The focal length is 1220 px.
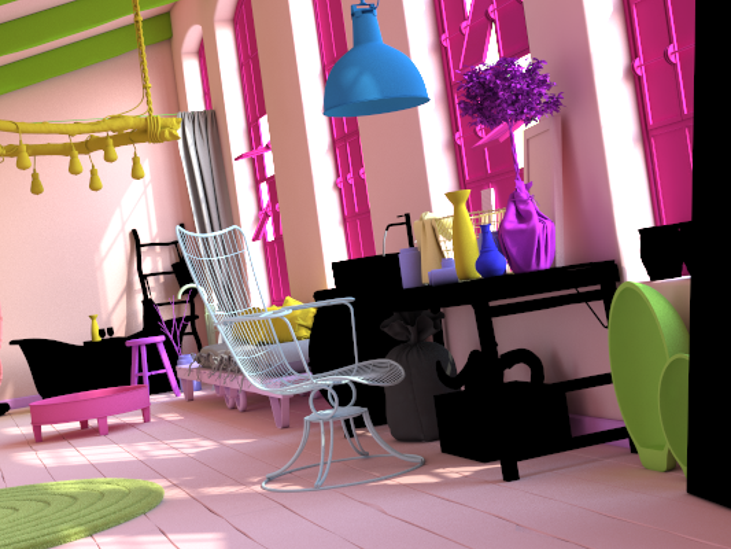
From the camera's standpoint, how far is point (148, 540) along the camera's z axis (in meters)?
4.80

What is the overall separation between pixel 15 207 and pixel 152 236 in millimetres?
1481

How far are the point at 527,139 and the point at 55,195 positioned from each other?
8730 millimetres

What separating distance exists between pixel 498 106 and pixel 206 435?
3.73 meters

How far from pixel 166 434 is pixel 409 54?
126 inches

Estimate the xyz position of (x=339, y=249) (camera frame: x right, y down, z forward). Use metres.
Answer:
(-0.20, -0.20, 9.32)

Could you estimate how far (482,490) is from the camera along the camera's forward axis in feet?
15.7

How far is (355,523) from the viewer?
4.51 meters

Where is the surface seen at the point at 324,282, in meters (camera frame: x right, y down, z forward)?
(-0.31, 0.05, 9.32)

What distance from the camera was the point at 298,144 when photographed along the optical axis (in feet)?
31.2

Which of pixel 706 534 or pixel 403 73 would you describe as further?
pixel 403 73

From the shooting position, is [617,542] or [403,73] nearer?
[617,542]

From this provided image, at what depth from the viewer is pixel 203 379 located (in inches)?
395

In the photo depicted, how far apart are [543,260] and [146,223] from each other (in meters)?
9.13

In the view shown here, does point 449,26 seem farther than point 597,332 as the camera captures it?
Yes

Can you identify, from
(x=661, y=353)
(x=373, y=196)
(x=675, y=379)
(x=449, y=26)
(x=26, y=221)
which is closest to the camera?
(x=675, y=379)

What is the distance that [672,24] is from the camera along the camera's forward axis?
16.0ft

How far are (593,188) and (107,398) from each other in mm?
4928

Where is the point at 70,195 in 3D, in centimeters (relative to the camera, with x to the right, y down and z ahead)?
(-321, -87, 1345)

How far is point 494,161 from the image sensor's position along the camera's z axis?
6.67 metres

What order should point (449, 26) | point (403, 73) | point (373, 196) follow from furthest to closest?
point (373, 196) > point (449, 26) > point (403, 73)

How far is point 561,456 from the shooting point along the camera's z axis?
5.27m

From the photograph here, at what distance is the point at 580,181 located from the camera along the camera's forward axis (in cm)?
535
